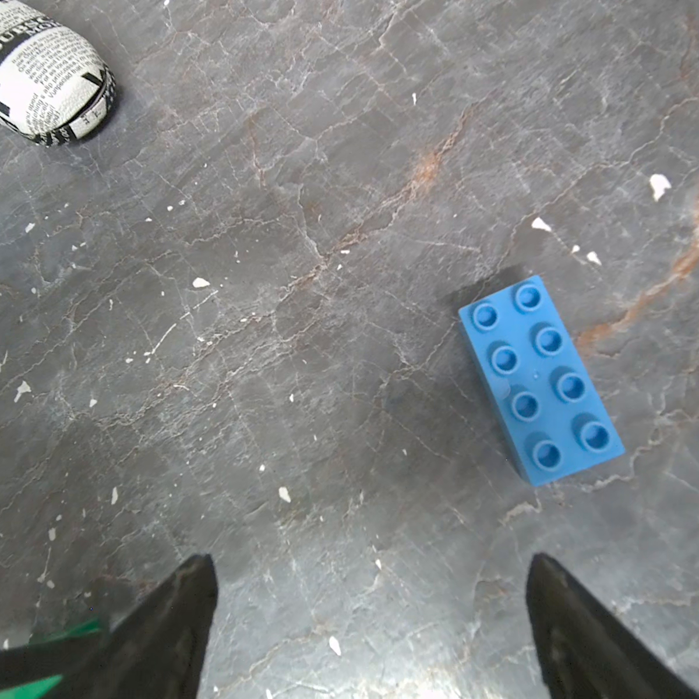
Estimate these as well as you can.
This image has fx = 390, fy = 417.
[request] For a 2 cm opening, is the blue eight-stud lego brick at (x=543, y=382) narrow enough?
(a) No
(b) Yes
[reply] a
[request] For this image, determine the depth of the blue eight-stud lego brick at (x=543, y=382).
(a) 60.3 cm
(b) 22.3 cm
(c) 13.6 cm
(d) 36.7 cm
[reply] c
